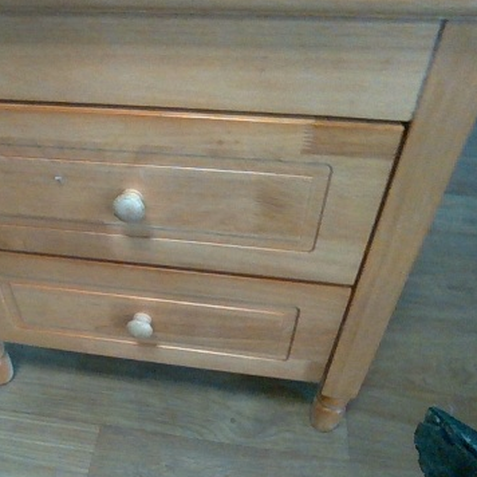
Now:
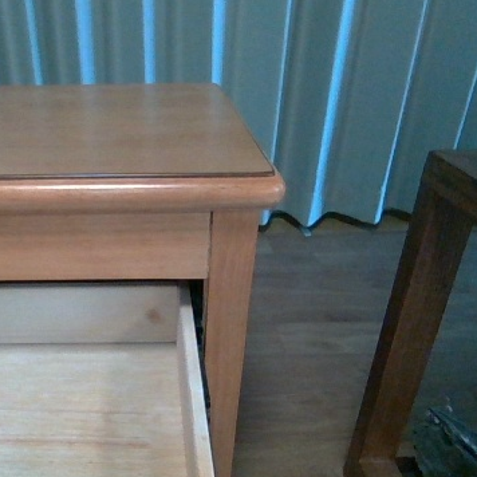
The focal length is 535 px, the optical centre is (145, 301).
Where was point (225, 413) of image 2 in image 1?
[386, 292]
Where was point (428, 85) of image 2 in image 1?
out of view
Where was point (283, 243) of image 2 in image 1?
hidden
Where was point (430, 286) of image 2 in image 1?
out of view
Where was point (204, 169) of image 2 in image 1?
out of view
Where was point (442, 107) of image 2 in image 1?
out of view
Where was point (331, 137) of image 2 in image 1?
out of view
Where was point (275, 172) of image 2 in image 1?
out of view
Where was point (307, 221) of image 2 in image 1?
out of view
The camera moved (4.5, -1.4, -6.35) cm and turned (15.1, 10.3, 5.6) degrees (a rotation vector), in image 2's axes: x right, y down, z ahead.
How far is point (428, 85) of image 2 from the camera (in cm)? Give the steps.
Match in image 1: out of view, so can't triangulate
Estimated depth ≈ 126.6 cm
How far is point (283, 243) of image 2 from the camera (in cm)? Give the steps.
Match in image 1: hidden, so can't triangulate
Estimated depth ≈ 140.0 cm
